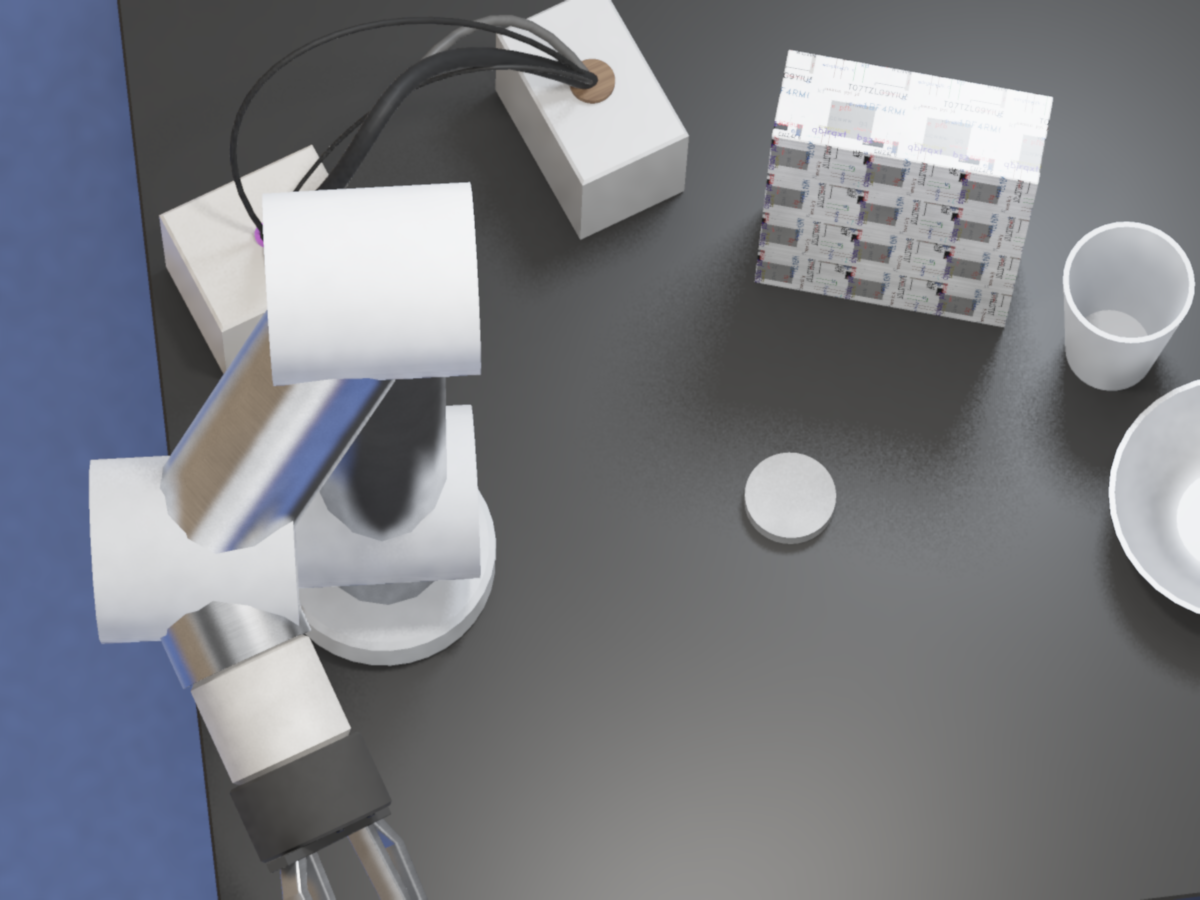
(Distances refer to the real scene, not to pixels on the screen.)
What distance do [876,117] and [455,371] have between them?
0.407m

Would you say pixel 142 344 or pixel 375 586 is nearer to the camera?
pixel 375 586

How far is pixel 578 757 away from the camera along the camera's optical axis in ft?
10.790

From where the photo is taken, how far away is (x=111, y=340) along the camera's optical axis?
422.3cm

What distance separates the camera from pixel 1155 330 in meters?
3.377

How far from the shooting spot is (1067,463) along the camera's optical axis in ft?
11.041

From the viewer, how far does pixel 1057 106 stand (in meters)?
3.454

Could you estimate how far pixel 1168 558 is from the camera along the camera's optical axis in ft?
10.939

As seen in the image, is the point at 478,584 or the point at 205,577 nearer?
the point at 205,577

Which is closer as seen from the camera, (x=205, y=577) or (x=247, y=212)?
(x=205, y=577)

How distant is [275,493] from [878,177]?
1.529ft

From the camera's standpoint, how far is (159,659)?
4.129 m

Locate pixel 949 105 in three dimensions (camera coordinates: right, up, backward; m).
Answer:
(0.207, 0.204, -3.209)

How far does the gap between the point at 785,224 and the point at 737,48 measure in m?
0.193

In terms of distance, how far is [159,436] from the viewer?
4.195m

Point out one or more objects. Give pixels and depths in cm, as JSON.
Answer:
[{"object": "cap", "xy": [790, 498], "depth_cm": 334.1}, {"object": "cup", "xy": [1123, 302], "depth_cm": 338.8}]

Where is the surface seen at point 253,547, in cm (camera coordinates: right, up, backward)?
(-19.2, -5.4, -300.0)

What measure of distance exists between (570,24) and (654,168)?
104mm
